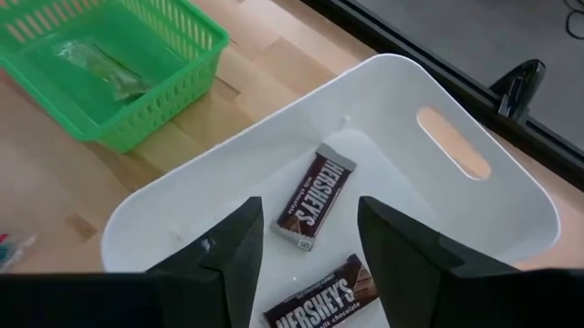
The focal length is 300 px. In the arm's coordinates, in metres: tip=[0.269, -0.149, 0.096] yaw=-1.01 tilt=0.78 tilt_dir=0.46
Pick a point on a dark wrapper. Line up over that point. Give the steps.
Dark wrapper: pixel (298, 222)
Going straight down, the gripper lands at: (291, 250)
Offset right in the picture: about 0.003 m
Offset up in the picture: about 0.017 m
Picture right, in the arm's axes = (cos(yaw), sin(yaw)) = (cos(-1.01), sin(-1.01)) = (0.532, -0.847)
Picture up, in the arm's axes = (-sin(yaw), cos(yaw)) = (0.847, 0.532)
Move = offset right * picture right + offset up * picture up = 0.003 * (0.532, -0.847) + 0.017 * (0.847, 0.532) = (0.016, 0.007) m
New position = tip + move = (0.269, -0.149) + (0.016, 0.007) = (0.285, -0.142) m
Distance to move = sqrt(0.016^2 + 0.007^2) = 0.017 m
Lined up before the move (within 0.02 m)? 0.017 < 0.02, so yes
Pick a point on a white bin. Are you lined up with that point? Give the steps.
White bin: pixel (494, 212)
Going straight down, the gripper lands at: (291, 250)
Offset right in the picture: about 0.119 m
Offset up in the picture: about 0.019 m
Picture right, in the arm's axes = (cos(yaw), sin(yaw)) = (cos(-1.01), sin(-1.01)) = (0.532, -0.847)
Picture up, in the arm's axes = (-sin(yaw), cos(yaw)) = (0.847, 0.532)
Move = offset right * picture right + offset up * picture up = 0.119 * (0.532, -0.847) + 0.019 * (0.847, 0.532) = (0.079, -0.091) m
New position = tip + move = (0.269, -0.149) + (0.079, -0.091) = (0.348, -0.240) m
Distance to move = sqrt(0.079^2 + (-0.091)^2) = 0.121 m
Lined up (within 0.02 m)? 0.121 >= 0.02, so no
